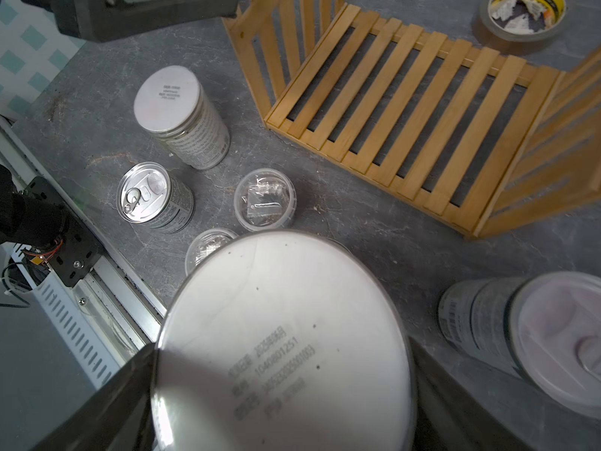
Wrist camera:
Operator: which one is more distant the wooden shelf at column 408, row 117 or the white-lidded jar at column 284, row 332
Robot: The wooden shelf.
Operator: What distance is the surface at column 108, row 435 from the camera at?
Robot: 6 centimeters.
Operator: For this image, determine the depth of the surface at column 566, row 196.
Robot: 19 centimeters.
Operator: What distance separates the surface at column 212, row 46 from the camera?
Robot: 41 centimeters.
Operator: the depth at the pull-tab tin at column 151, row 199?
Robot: 29 centimeters.
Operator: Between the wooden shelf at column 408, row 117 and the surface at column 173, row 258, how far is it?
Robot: 36 centimeters.
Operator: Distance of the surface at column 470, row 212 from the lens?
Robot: 29 centimeters.
